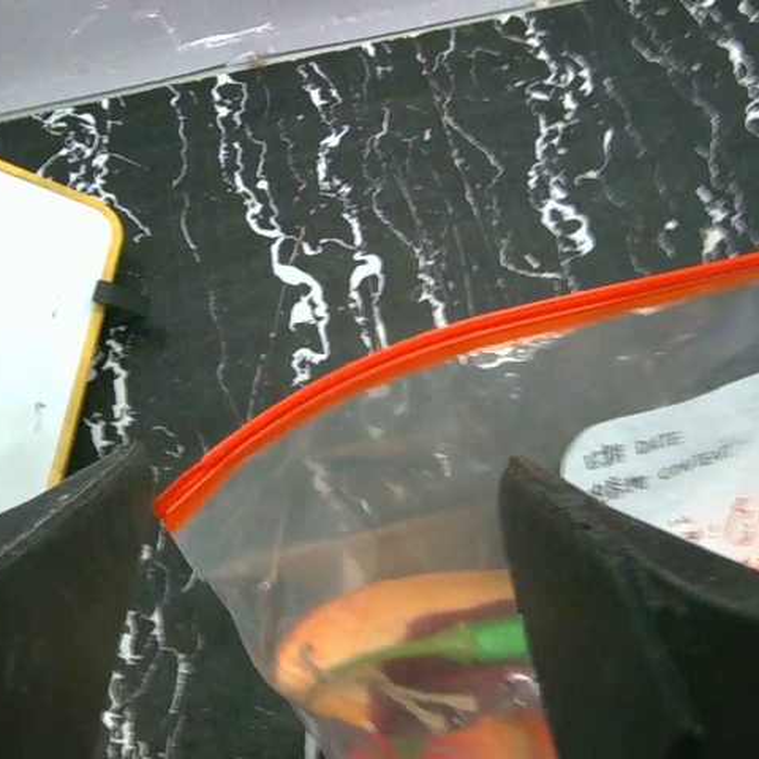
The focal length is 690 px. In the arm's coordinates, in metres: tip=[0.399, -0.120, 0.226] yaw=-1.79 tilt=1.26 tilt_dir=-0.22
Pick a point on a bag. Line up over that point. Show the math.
Bag: at (740, 391)
Going straight down, the gripper lands at: (341, 583)
Error right in the image ≈ 0.121 m
Error up in the image ≈ 0.035 m
Image right, in the arm's axes = (cos(yaw), sin(yaw)) = (cos(-1.79), sin(-1.79)) = (-0.217, -0.976)
Image up, in the arm's axes = (-sin(yaw), cos(yaw)) = (0.976, -0.217)
Move = error right * image right + error up * image up = 0.121 * (-0.217, -0.976) + 0.035 * (0.976, -0.217) = (0.008, -0.126) m
New position = tip + move = (0.399, -0.120) + (0.008, -0.126) = (0.407, -0.246) m
Length of the move = sqrt(0.008^2 + (-0.126)^2) = 0.126 m
Lined up before the move (within 0.02 m)? 0.126 >= 0.02, so no
